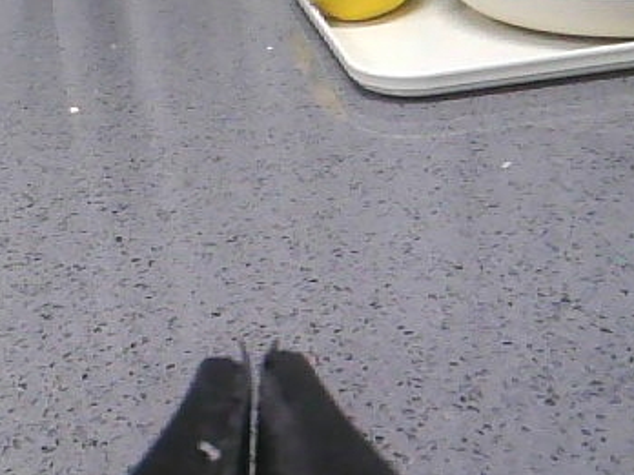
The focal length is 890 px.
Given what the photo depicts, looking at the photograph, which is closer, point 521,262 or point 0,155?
point 521,262

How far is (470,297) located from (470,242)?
31 millimetres

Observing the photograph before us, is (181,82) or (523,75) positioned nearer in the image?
(523,75)

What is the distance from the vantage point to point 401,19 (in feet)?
1.735

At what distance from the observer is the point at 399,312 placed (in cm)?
25.8

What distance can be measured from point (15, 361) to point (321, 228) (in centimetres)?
11.0

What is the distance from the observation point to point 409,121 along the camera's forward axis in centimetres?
38.7

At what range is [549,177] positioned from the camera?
0.327m

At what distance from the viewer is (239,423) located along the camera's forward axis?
0.345ft

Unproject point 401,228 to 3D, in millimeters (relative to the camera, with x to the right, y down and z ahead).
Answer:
(28, -3, 300)

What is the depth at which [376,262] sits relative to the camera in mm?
283

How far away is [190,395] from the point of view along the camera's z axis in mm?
109

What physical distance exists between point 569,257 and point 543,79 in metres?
0.171

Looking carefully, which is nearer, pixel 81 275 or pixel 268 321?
pixel 268 321

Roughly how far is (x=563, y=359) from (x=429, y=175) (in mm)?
116

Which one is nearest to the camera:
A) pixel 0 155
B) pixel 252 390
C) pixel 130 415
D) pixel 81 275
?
pixel 252 390

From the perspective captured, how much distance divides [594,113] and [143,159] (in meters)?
0.191

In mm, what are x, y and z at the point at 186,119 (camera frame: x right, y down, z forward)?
(-61, -55, 410)

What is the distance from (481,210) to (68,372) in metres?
0.146

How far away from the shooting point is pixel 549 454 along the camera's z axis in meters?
0.208

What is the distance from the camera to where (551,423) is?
0.216 meters

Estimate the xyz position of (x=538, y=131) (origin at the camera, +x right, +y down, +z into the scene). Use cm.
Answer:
(8.9, -4.3, 36.8)

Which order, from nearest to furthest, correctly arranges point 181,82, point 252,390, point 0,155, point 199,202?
point 252,390 → point 199,202 → point 0,155 → point 181,82
